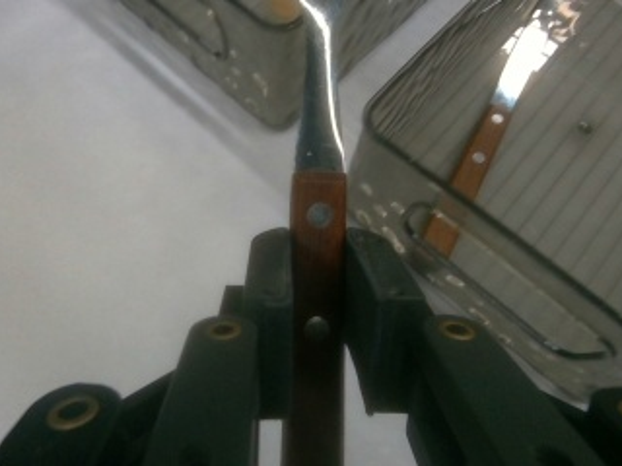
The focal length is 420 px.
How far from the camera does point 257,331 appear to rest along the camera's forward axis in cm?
6.8

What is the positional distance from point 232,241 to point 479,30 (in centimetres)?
15.7

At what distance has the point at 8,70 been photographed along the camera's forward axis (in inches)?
8.94

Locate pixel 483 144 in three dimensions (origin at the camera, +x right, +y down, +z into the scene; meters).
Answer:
(0.091, -0.047, 0.232)

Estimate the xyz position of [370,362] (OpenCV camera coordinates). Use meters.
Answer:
(0.010, 0.022, 0.074)

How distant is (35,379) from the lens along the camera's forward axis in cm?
18.1

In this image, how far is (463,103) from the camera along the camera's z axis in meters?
0.24

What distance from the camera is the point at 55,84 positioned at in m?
0.23

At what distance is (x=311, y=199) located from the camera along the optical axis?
0.08 metres

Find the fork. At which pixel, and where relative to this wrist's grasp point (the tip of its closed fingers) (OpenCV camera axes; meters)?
[317,154], offset (0.001, -0.022, -0.027)

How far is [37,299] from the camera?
0.19 metres

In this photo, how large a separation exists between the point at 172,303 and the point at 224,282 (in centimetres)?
2.7

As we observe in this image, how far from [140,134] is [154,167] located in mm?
22

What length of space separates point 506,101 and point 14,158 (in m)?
0.27

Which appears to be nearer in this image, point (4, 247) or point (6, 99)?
point (4, 247)

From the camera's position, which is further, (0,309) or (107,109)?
(107,109)

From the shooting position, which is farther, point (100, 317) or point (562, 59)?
point (562, 59)

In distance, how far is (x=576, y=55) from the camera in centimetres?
26.2
